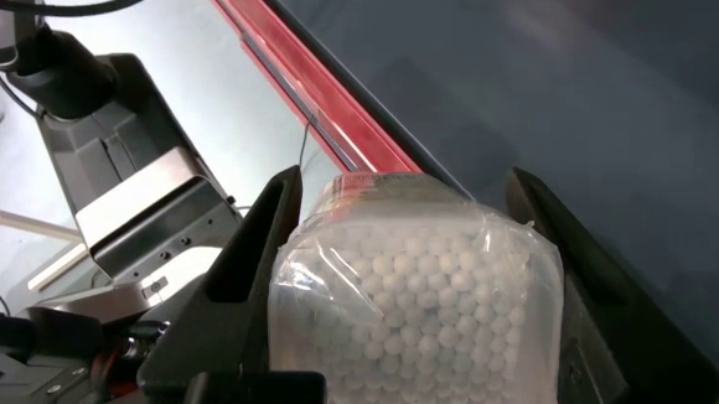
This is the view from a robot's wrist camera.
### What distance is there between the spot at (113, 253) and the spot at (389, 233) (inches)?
They're about 17.9in apart.

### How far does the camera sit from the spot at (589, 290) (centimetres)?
8.8cm or so.

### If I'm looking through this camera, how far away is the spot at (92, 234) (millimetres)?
The depth is 446mm.

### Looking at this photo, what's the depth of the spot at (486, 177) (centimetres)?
23.9cm or so.

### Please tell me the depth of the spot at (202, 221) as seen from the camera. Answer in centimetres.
Roughly 45.7cm from the viewpoint.

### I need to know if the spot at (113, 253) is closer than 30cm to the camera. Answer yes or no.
no

